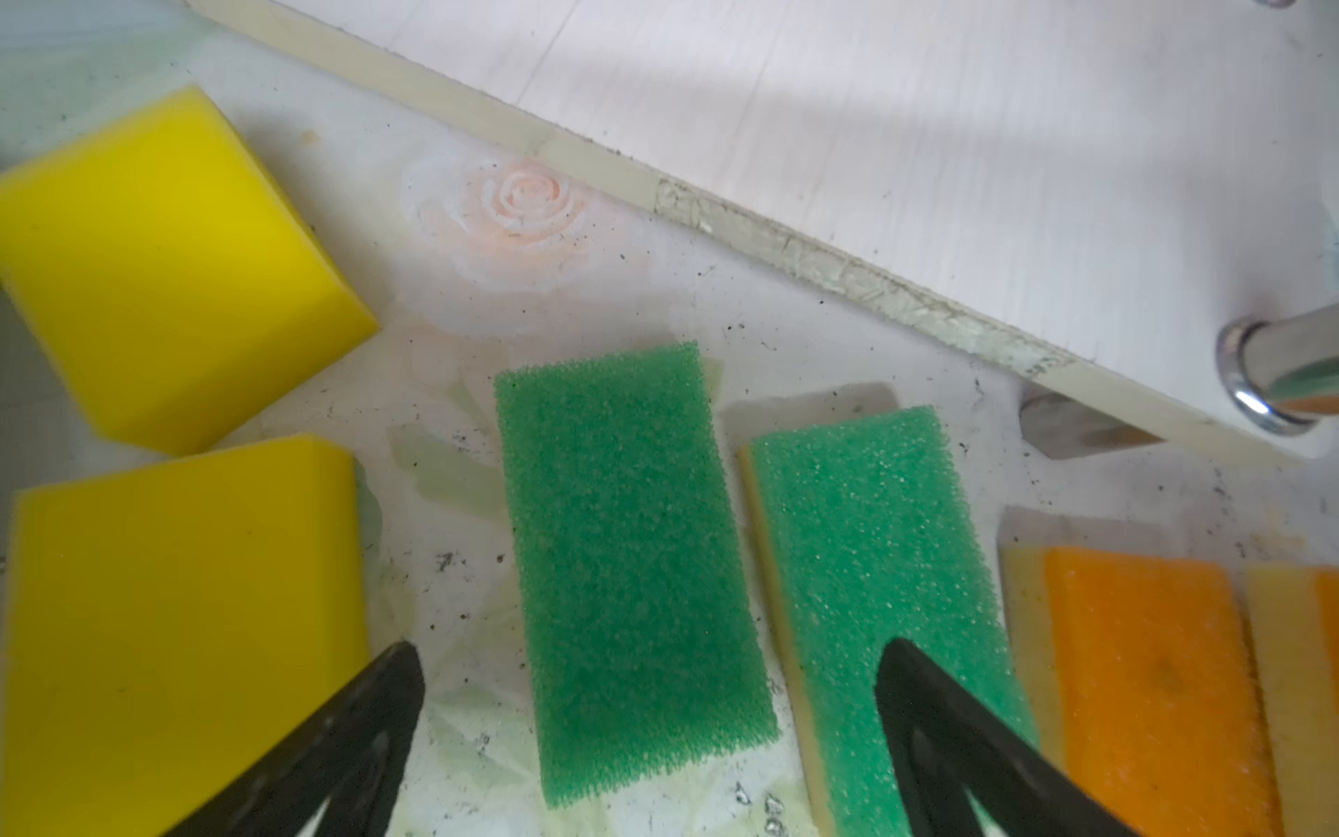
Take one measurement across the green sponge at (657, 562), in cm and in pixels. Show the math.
True size ≈ 6.4 cm
Endpoints: (522, 591), (739, 546)
Size in pixels = √((739 − 522)² + (591 − 546)²) = 222 px
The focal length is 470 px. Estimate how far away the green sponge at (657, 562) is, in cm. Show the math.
Distance = focal length × true size ÷ size in pixels = 470 × 6.4 ÷ 222 = 13.5 cm
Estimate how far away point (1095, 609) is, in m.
0.151
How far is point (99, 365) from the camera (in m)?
0.126
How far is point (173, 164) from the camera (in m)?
0.142
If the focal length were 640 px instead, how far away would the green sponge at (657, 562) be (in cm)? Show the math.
Distance = focal length × true size ÷ size in pixels = 640 × 6.4 ÷ 222 = 18.5 cm
